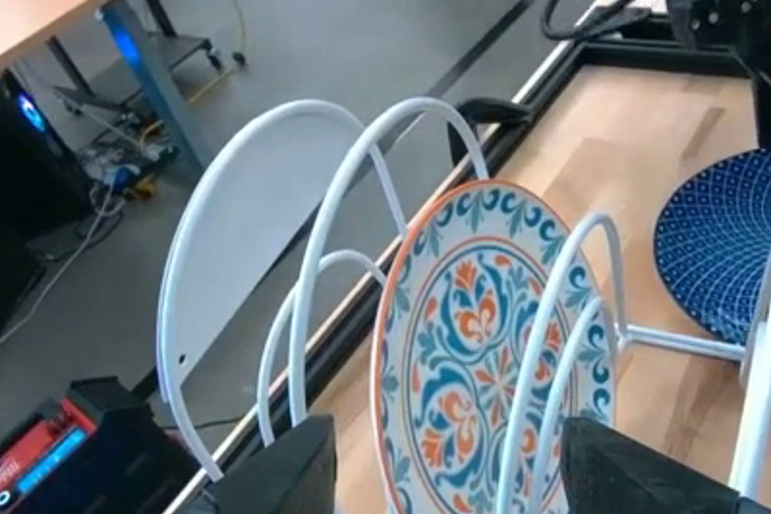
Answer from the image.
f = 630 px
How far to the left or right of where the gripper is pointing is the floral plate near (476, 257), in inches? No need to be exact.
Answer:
right 1 inch
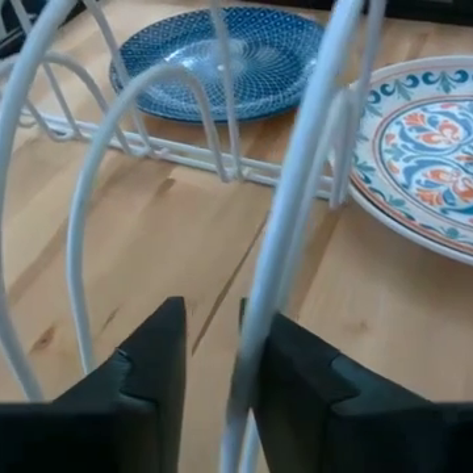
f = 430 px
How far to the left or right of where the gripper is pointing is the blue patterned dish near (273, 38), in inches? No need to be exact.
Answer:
right 4 inches
